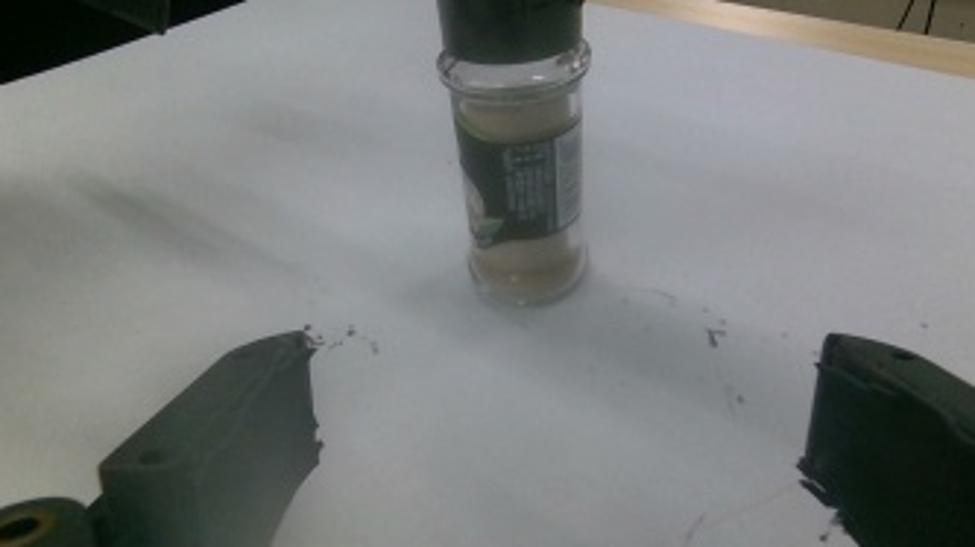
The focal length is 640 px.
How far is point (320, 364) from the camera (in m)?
0.20
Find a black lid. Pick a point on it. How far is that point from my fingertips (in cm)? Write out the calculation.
Where the fingertips would meet: at (553, 361), depth ~ 11.2 cm
Black lid: at (510, 13), depth ~ 15.1 cm
Forward = object depth - fingertip depth = 15.1 - 11.2 = 3.9 cm
Right of the fingertips ~ -0.7 cm
Down from the fingertips ~ -8.1 cm
Straight-line distance = sqrt(forward**2 + right**2 + down**2) = sqrt(3.9**2 + (-0.7)**2 + (-8.1)**2) = 9.0 cm
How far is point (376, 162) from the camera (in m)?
0.29
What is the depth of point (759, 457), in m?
0.16
